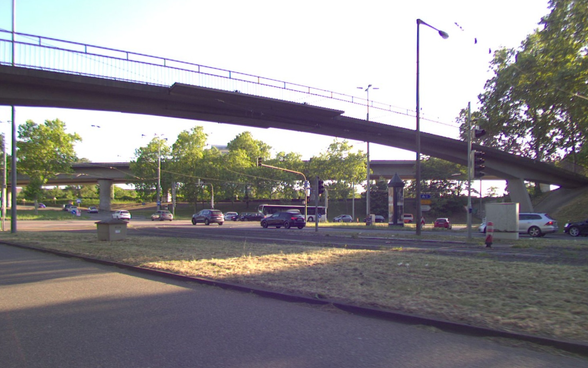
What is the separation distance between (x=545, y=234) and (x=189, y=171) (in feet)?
221

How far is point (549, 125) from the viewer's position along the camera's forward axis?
43724 millimetres

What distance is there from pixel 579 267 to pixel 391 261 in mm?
4240

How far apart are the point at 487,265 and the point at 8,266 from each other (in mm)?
12812

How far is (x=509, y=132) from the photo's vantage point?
138 feet

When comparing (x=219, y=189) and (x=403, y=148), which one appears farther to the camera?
(x=219, y=189)

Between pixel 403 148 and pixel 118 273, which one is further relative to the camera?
pixel 403 148

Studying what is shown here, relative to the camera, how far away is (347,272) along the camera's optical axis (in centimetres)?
880

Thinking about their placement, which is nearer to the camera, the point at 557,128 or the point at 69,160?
the point at 557,128

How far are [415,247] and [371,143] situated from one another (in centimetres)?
1205

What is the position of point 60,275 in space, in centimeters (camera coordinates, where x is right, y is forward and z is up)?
(-562, 966, -213)

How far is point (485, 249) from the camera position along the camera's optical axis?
45.2 ft

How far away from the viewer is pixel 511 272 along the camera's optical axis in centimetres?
826

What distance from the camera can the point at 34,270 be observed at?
10500 millimetres

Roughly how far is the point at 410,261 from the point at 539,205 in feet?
129

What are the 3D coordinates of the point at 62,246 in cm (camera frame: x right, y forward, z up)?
(-955, 1664, -253)

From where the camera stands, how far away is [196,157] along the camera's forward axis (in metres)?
79.0

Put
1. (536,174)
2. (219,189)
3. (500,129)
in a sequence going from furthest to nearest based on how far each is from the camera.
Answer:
1. (219,189)
2. (500,129)
3. (536,174)

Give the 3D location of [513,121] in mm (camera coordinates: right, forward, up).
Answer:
(25183, 45330, 6984)

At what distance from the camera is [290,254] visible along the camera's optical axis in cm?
1214

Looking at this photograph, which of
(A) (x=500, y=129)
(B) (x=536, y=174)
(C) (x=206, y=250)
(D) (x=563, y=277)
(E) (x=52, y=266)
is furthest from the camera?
(A) (x=500, y=129)

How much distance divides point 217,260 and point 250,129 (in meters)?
12.4

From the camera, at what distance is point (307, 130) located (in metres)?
22.9
